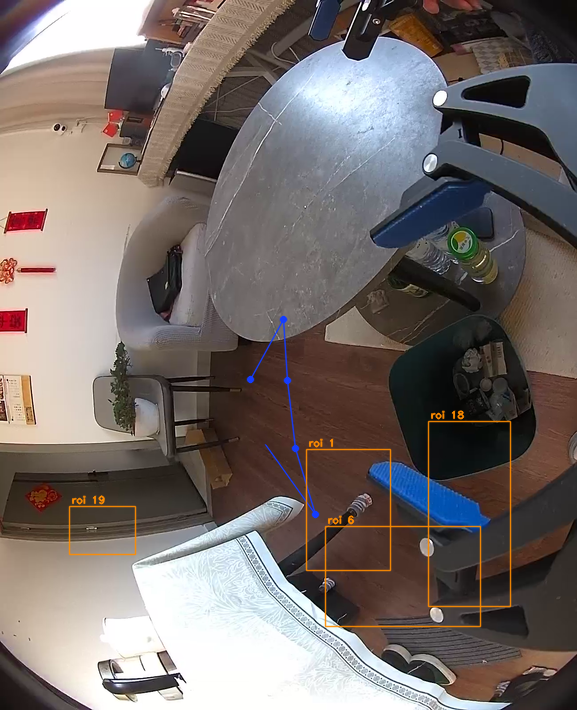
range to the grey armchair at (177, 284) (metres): 1.185
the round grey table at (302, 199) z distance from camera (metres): 0.252
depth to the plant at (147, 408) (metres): 1.297
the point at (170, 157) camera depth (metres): 1.105
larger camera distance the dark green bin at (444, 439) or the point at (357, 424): point at (357, 424)
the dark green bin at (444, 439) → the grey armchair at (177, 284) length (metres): 1.228
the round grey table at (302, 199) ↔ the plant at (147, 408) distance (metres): 1.385
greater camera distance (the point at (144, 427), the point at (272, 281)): point at (144, 427)
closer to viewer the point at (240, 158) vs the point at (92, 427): point at (240, 158)
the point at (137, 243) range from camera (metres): 1.207
